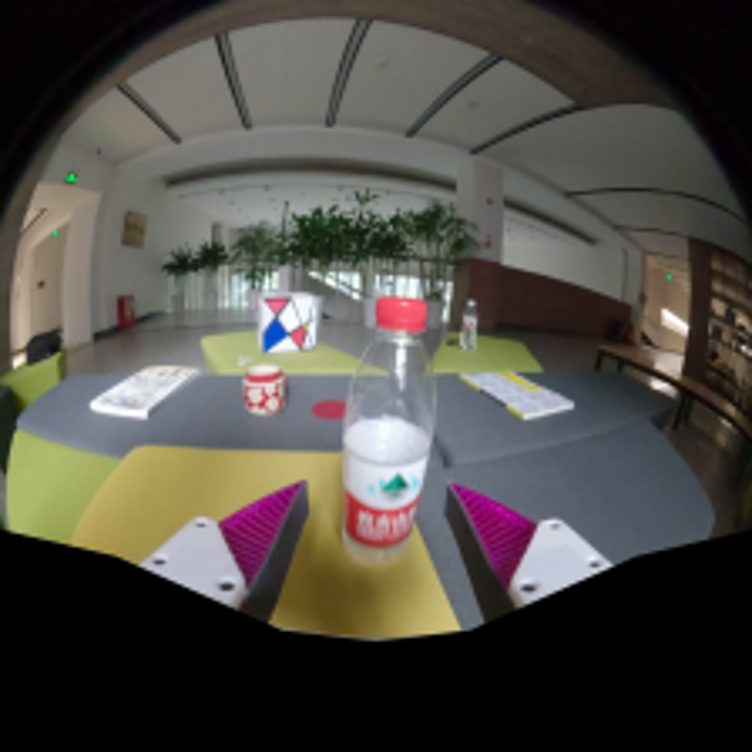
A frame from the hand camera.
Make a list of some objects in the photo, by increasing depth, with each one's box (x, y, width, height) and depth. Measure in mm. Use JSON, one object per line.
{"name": "clear plastic water bottle", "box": [342, 295, 94, 269], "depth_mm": 184}
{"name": "book", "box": [91, 366, 107, 54], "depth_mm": 559}
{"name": "red and white cup", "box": [245, 363, 44, 53], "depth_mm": 576}
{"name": "red round coaster", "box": [312, 400, 34, 20], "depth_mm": 648}
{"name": "book", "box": [460, 373, 114, 47], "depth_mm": 750}
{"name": "colorful geometric box", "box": [258, 292, 64, 60], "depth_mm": 1038}
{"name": "clear plastic water bottle", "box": [460, 299, 17, 50], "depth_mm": 1295}
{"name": "green potted plant", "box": [161, 245, 37, 67], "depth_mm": 4991}

